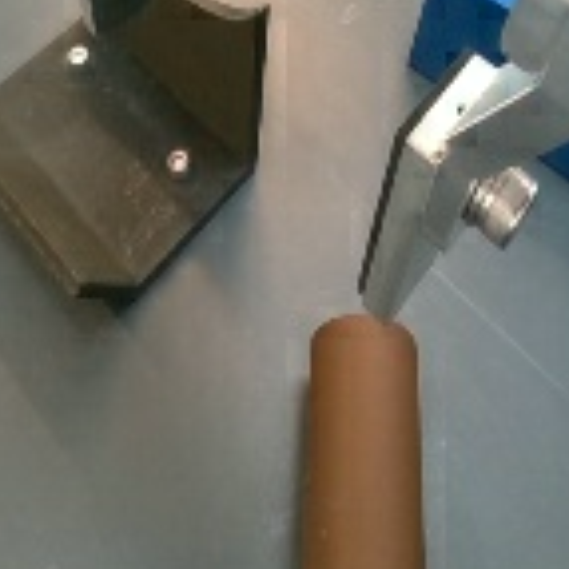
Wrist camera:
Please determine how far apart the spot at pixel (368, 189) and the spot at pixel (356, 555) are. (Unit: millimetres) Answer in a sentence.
The spot at pixel (356, 555) lies at a distance from the spot at pixel (368, 189) of about 146 mm.
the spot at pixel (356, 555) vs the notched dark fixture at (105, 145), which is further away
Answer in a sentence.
Measured from the camera, the farther of the spot at pixel (356, 555) and the notched dark fixture at (105, 145) is the notched dark fixture at (105, 145).
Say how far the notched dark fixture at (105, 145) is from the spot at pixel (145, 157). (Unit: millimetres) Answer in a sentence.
The 3D distance between the notched dark fixture at (105, 145) and the spot at pixel (145, 157) comes to 20 mm.
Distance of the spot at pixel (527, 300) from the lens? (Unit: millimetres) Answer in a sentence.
From the viewpoint of this photo, the spot at pixel (527, 300) is 288 mm away.
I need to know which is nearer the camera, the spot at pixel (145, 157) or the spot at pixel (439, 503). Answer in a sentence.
Looking at the spot at pixel (145, 157) and the spot at pixel (439, 503), the camera sits closer to the spot at pixel (439, 503).
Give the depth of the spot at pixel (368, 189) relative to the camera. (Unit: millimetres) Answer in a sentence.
The distance between the lens and the spot at pixel (368, 189) is 305 mm.
